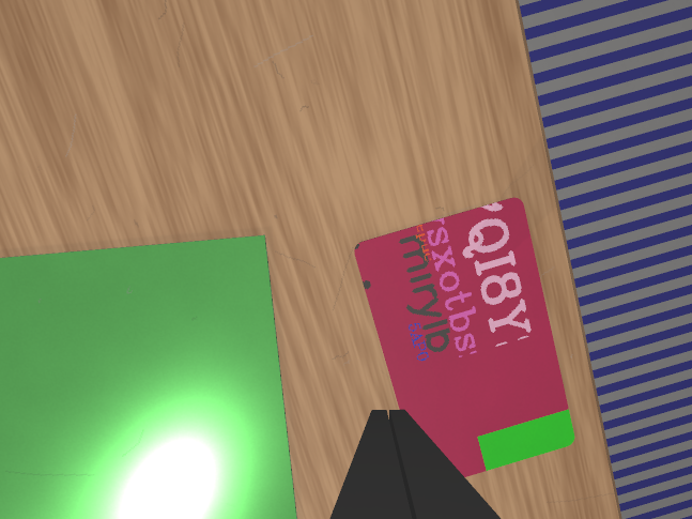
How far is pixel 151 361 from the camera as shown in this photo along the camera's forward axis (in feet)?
0.42

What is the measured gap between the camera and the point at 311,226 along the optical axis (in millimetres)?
126

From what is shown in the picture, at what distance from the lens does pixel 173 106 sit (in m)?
0.12

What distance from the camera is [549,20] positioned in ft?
3.21

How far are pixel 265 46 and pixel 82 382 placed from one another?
0.11 m

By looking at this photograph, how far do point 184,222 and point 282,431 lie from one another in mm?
72

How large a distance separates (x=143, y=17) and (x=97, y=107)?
28mm

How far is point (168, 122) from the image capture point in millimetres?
121

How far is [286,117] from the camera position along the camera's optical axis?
12.2cm

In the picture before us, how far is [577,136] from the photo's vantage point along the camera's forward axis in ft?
3.34

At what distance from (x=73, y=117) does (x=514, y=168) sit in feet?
0.42

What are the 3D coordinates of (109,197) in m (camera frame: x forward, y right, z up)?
(0.123, -0.069, 0.018)

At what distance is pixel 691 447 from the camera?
115.0 cm

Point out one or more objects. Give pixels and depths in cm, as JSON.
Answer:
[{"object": "card", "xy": [468, 335], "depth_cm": 13.2}]

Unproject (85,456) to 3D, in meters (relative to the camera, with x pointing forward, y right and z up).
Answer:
(0.132, -0.082, -0.062)
